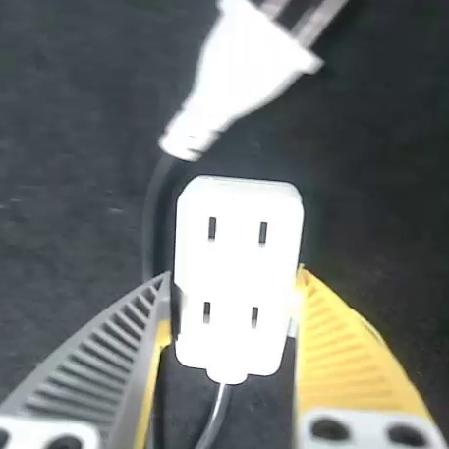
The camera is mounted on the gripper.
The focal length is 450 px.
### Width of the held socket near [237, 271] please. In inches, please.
1.2in

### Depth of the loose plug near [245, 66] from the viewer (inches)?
3.9in

